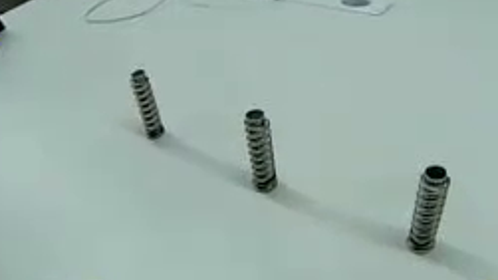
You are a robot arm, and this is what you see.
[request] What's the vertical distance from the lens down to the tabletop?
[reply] 7.8 in
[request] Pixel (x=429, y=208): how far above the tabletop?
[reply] 1.5 in
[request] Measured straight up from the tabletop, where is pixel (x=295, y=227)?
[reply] 0.0 in
